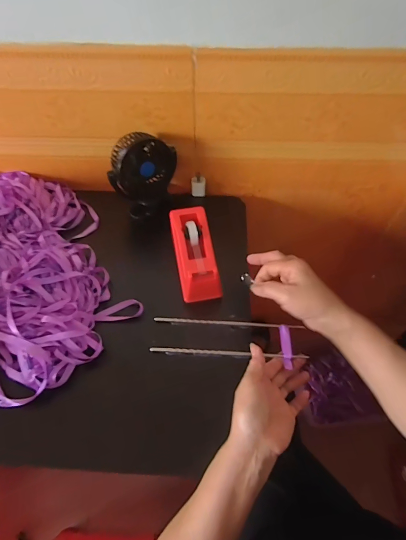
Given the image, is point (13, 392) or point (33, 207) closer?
point (13, 392)

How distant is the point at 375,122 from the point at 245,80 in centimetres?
23.9

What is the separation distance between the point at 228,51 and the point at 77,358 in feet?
1.643

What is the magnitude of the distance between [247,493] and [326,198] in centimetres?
58.9

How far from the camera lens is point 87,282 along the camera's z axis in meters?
0.515

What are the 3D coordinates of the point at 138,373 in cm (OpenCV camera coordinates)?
(-9.8, 15.8, 48.8)

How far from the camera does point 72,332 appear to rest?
44.5 centimetres

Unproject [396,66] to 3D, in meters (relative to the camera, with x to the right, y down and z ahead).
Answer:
(0.299, -0.314, 0.510)

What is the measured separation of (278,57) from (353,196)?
32.1 centimetres

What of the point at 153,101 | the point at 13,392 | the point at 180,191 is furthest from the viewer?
the point at 180,191

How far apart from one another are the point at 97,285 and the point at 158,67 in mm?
357

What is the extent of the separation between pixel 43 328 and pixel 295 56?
1.768 ft

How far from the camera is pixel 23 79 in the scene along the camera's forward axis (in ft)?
1.754

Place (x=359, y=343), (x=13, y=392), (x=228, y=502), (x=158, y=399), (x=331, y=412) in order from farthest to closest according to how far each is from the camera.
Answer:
(x=331, y=412) → (x=158, y=399) → (x=13, y=392) → (x=359, y=343) → (x=228, y=502)

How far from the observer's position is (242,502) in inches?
13.32

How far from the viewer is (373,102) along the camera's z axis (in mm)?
546

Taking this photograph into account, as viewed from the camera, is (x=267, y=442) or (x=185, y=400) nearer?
(x=267, y=442)

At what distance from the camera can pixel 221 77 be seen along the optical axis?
518 millimetres

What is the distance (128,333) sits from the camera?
0.501 metres

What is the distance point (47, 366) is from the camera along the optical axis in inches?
16.66

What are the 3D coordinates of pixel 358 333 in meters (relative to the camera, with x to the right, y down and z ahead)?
(0.180, 0.075, 0.375)

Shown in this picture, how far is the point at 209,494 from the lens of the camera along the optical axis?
0.344 meters

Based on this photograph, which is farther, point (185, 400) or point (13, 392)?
point (185, 400)
